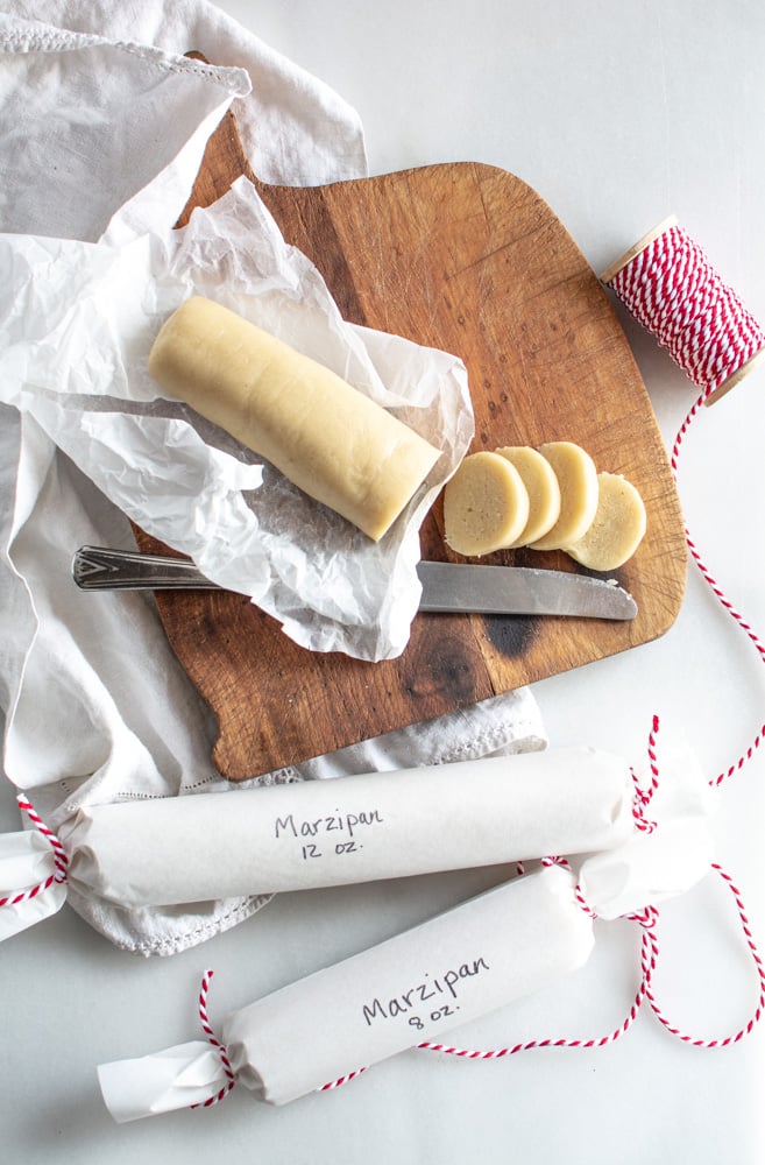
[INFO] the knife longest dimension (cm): 22.0
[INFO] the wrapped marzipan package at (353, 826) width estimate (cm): 3.9
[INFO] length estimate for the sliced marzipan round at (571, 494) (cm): 4.2
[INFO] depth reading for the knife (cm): 56.5
